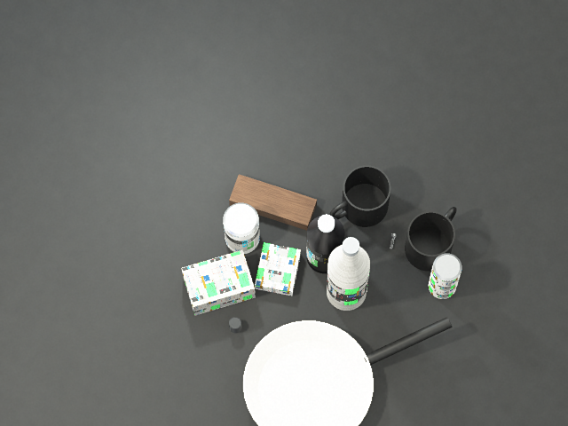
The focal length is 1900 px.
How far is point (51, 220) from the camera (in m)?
3.639
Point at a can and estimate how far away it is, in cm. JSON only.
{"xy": [241, 227], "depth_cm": 350.5}
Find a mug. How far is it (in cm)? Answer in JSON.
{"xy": [364, 196], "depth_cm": 364.6}
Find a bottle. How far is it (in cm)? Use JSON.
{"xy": [348, 275], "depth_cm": 338.6}
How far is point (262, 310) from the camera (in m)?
3.582
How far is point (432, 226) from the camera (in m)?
3.616
